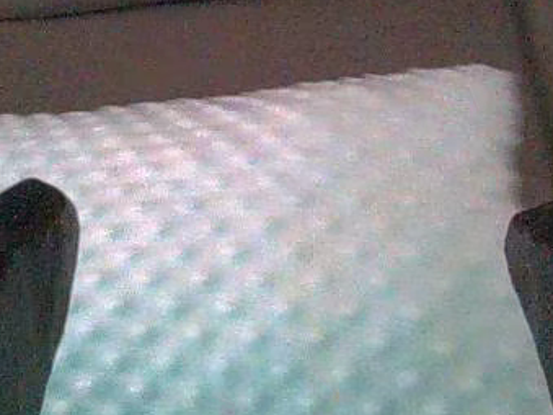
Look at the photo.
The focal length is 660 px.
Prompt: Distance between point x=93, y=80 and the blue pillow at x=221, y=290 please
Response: 33.1 cm.

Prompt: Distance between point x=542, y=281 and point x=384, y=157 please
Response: 24.1 cm.

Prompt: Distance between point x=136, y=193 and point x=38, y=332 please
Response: 27.0 cm.

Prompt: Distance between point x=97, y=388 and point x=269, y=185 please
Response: 12.9 cm.

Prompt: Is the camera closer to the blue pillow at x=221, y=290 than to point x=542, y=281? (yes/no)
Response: No.

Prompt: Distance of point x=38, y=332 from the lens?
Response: 8.2 cm.

